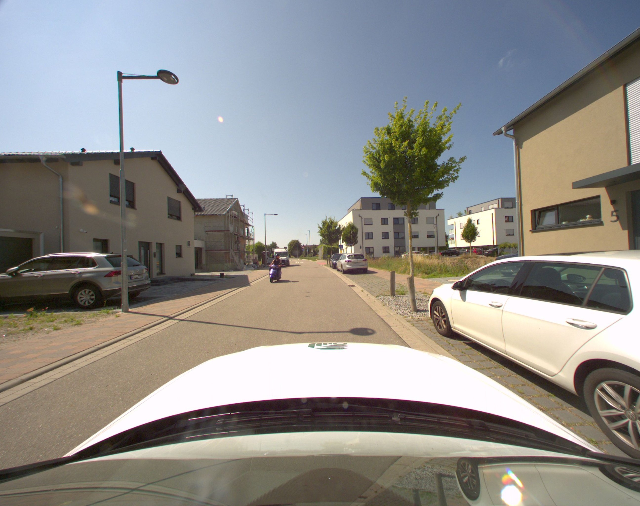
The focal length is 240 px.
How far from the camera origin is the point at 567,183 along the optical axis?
7.71 m

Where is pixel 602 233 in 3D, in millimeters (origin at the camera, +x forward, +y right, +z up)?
(6804, 7890, 517)

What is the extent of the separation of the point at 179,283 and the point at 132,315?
8080mm

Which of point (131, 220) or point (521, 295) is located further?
point (131, 220)

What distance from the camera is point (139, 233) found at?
13.1m

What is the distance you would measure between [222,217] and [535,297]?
27.4 metres

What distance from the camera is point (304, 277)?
15.5 m

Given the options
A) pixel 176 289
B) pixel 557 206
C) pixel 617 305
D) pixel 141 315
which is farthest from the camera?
pixel 176 289

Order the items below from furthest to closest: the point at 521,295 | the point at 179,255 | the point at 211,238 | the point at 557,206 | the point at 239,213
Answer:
the point at 239,213, the point at 211,238, the point at 179,255, the point at 557,206, the point at 521,295

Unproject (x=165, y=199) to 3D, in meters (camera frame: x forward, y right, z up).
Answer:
(15.42, -10.27, 3.34)

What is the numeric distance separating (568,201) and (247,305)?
10.7m

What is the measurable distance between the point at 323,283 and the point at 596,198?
1016 centimetres

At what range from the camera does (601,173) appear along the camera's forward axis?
6772 mm

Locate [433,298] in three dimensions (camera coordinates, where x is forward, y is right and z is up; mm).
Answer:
(4677, 2128, -907)

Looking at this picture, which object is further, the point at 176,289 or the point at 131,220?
the point at 131,220

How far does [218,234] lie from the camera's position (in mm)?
25947

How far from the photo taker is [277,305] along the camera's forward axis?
7202 millimetres

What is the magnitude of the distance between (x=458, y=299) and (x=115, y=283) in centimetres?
904

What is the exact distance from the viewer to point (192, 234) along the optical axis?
1874cm

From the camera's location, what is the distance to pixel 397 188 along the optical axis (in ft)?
23.3

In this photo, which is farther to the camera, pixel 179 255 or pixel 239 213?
pixel 239 213

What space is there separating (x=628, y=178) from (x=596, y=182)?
638 millimetres

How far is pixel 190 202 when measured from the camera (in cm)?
1841
